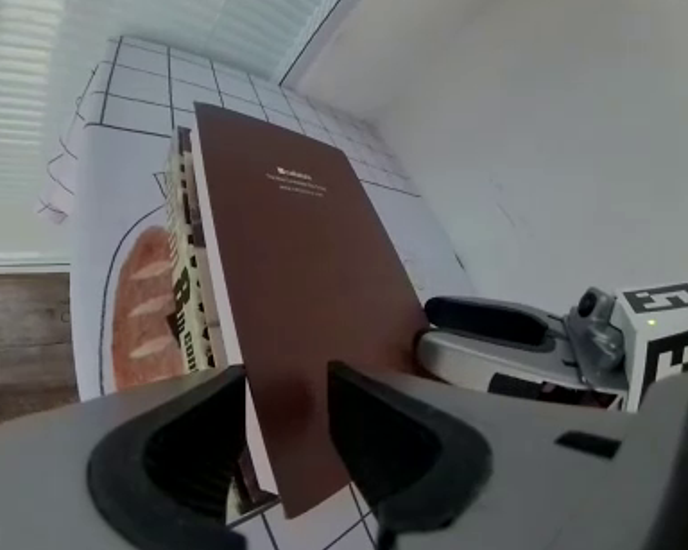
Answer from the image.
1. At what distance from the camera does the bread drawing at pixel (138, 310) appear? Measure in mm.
I'd estimate 130 mm.
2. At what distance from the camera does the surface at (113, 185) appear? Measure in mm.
I'd estimate 141 mm.
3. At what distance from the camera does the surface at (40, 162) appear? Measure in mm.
I'd estimate 262 mm.
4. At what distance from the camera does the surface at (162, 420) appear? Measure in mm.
I'd estimate 53 mm.
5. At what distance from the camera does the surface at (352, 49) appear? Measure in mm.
I'd estimate 400 mm.
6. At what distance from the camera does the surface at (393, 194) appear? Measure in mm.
I'd estimate 484 mm.
